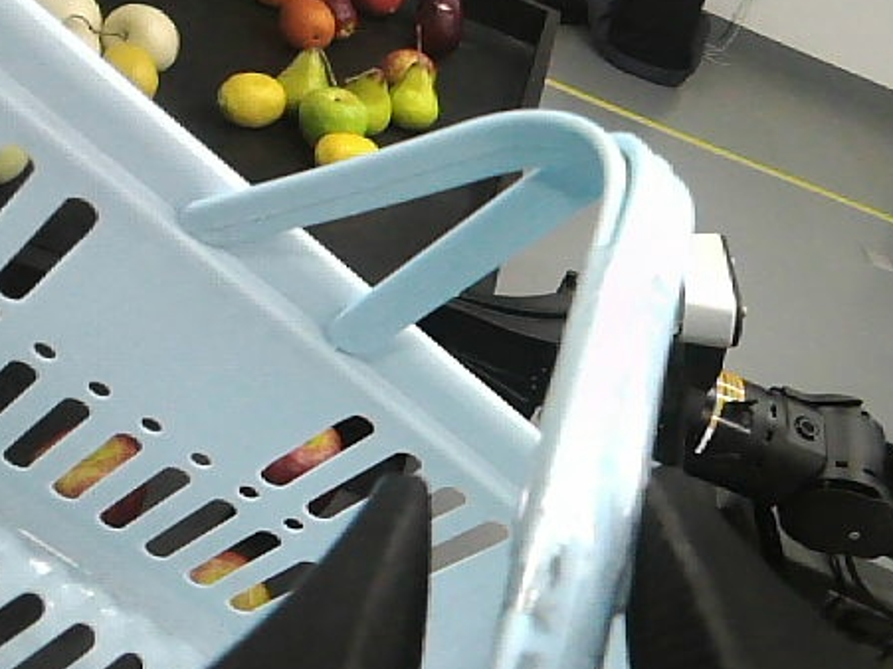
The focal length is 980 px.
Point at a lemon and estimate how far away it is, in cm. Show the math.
Position in the image: (250, 97)
Edges: (218, 99), (286, 99)
Size in the image = 286 - 218 = 68 px
Actual size: about 7.7 cm
Depth = focal length * actual size / size in the image = 980 * 7.7 / 68 = 111.0 cm
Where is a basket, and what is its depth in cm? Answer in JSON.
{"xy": [141, 295], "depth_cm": 24.5}
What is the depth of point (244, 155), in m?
1.129
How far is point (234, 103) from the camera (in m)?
1.146
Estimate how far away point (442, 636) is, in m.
0.292
